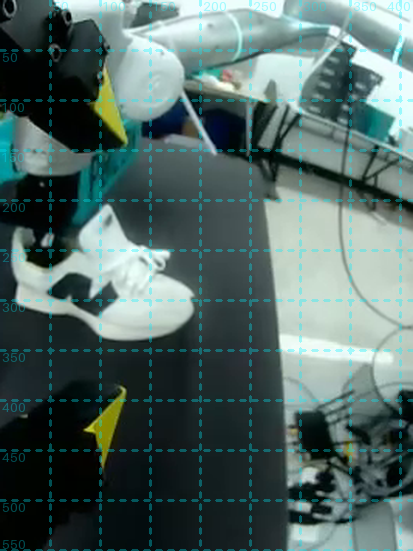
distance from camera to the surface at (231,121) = 107.0in
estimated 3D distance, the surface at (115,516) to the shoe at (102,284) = 11.6in
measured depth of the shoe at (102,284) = 17.0in
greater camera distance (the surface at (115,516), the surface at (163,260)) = The surface at (163,260)
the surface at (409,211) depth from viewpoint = 133.4in
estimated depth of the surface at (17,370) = 14.9in
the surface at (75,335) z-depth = 17.5in
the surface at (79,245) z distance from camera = 16.6in
